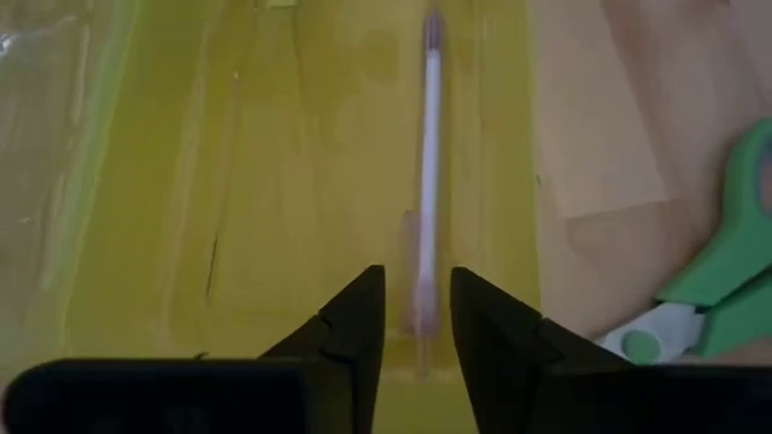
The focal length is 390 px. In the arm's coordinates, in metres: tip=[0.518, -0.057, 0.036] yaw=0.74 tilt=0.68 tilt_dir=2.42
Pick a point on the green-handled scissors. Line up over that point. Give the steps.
Green-handled scissors: pixel (712, 314)
Where the gripper would land: (426, 304)
Gap right in the image ≈ 0.100 m
Gap up in the image ≈ -0.005 m
Image right, in the arm's axes = (cos(yaw), sin(yaw)) = (cos(0.74), sin(0.74)) = (0.738, 0.674)
Image up, in the arm's axes = (-sin(yaw), cos(yaw)) = (-0.674, 0.738)
Move = gap right × image right + gap up × image up = 0.100 × (0.738, 0.674) + (-0.005) × (-0.674, 0.738) = (0.077, 0.064) m
Goal = tip + move = (0.518, -0.057) + (0.077, 0.064) = (0.595, 0.007) m
Distance to move = √(0.077² + 0.064²) = 0.100 m
Lined up already (within 0.02 m)? 0.100 ≥ 0.02, so no
